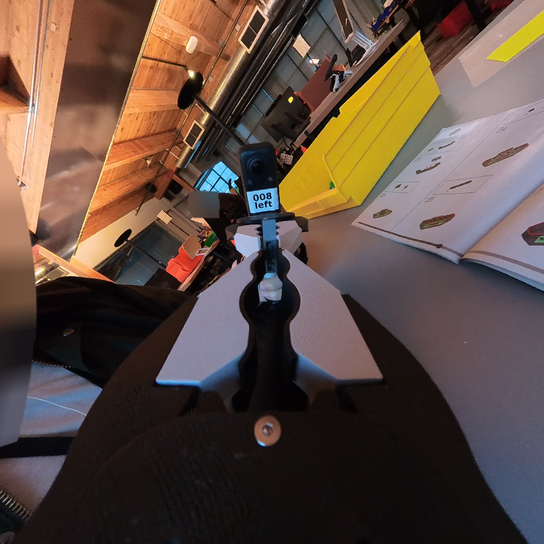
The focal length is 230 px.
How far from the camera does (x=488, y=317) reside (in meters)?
0.141

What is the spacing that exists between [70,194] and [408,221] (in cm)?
477.4

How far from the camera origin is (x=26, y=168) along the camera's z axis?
2.965 m

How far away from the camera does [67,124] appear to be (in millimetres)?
2763

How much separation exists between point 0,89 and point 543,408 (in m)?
4.303

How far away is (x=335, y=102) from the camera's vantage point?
1328mm

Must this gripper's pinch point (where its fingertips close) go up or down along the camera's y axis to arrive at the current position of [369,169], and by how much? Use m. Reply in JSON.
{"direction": "up", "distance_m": 0.152}

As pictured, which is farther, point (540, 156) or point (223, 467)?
point (540, 156)

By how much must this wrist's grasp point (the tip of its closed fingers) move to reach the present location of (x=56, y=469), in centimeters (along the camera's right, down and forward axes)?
(-20.0, 19.8, 6.0)

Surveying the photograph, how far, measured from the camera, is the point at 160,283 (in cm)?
325.3

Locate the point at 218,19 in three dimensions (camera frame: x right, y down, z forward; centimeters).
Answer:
(-106.0, -500.7, 453.0)

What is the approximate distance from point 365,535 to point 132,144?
6.317 metres

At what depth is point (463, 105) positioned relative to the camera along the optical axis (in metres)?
0.322

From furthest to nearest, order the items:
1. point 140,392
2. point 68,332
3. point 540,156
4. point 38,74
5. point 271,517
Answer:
point 38,74 → point 68,332 → point 540,156 → point 140,392 → point 271,517

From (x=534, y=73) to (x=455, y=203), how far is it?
0.194 meters

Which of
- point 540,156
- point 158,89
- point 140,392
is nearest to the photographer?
point 140,392

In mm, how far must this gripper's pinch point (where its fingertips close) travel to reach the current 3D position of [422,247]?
153

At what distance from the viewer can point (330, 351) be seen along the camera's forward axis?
2.85 inches

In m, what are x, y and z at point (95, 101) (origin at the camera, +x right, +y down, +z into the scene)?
(-2.169, -2.085, 2.797)

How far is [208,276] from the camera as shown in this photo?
3.244m

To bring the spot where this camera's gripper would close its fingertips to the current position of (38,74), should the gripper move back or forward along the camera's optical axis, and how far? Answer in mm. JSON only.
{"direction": "forward", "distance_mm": 2188}

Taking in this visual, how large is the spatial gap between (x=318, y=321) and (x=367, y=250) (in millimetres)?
226

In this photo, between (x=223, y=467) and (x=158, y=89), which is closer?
(x=223, y=467)

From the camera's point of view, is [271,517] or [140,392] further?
[140,392]

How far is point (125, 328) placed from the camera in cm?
33.1

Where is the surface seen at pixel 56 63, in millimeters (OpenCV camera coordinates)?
(-2172, -2095, 2297)

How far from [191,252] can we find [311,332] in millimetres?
3154
